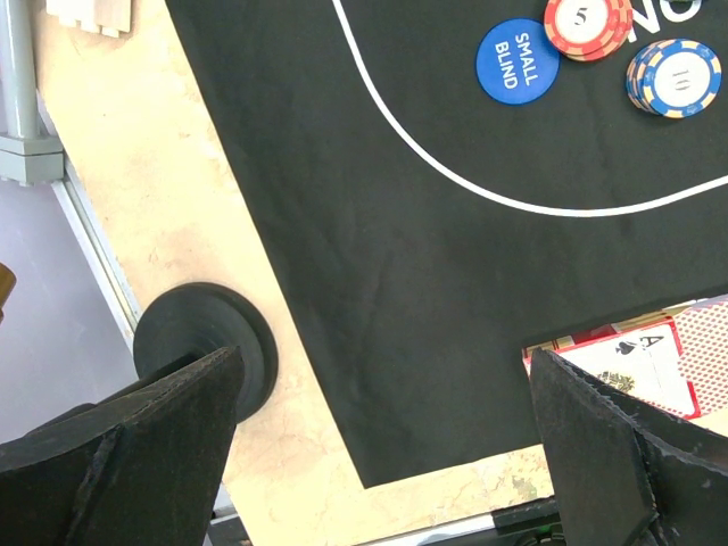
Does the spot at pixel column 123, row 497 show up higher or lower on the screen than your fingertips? In the picture, the spot at pixel column 123, row 497 appears lower than the fingertips.
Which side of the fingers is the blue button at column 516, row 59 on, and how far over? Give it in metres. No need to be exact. About 0.07 metres to the right.
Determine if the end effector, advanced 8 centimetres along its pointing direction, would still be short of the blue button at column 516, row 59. Yes
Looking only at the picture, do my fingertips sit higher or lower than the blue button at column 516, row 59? In the picture, the fingertips appear lower than the blue button at column 516, row 59.
